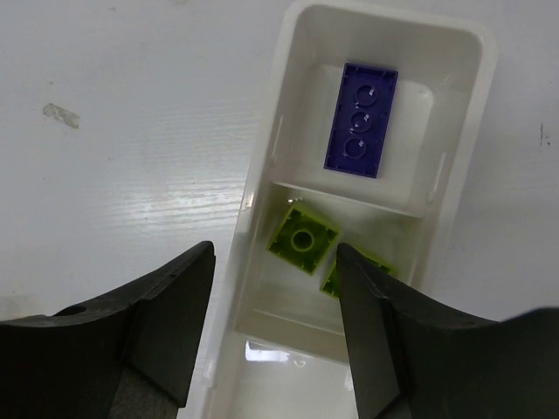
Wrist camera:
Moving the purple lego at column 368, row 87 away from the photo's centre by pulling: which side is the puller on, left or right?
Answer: right
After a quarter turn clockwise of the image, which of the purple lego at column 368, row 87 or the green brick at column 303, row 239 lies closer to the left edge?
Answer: the green brick
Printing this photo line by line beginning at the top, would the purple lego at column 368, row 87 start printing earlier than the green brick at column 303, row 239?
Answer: yes
